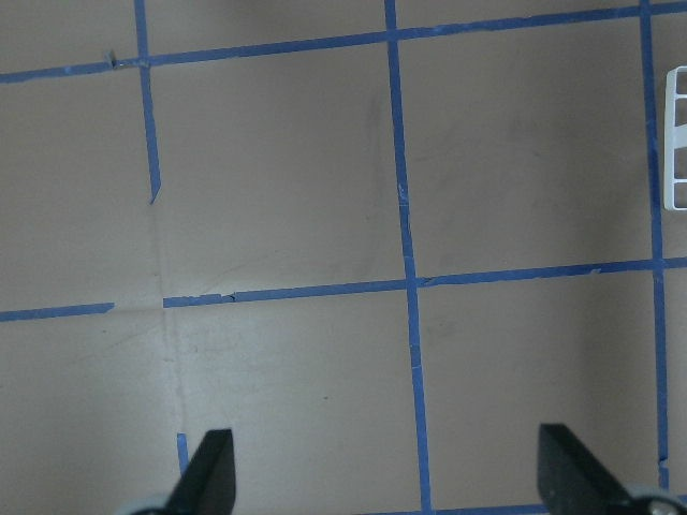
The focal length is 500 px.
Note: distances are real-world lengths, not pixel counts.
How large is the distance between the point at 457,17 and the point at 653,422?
0.438 meters

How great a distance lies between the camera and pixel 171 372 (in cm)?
51.0

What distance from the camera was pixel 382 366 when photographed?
19.66 inches

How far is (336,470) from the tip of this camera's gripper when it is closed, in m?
0.385

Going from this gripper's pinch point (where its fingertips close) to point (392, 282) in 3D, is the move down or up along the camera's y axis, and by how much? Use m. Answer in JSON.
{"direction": "up", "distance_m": 0.033}

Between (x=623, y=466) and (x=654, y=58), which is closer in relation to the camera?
(x=654, y=58)

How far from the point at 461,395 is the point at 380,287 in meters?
0.135

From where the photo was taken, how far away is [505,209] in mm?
482

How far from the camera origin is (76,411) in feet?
1.698

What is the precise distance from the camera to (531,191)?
0.479 metres

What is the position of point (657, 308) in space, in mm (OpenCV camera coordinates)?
(302, 49, 482)

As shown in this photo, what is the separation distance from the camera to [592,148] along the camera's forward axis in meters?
0.474

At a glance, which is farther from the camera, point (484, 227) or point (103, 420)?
point (103, 420)

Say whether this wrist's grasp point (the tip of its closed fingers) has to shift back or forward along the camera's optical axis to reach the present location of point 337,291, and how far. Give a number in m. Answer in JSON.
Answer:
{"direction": "forward", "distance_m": 0.335}

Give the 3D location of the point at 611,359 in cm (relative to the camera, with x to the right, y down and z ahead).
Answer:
(26.0, 10.0, 48.8)

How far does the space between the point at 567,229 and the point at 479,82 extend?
16.4cm

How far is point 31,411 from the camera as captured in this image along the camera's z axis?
520 millimetres

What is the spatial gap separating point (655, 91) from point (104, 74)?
52.9cm

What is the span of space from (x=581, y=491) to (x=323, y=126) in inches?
16.38

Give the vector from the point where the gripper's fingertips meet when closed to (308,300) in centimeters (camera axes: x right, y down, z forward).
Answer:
(-4.9, -1.4, 33.8)

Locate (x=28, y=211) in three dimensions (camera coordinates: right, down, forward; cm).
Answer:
(-32.1, -4.6, 50.3)

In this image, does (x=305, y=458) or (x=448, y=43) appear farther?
(x=305, y=458)

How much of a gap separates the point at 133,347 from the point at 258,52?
0.320m

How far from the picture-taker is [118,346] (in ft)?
1.674

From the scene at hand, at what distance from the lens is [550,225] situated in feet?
1.578
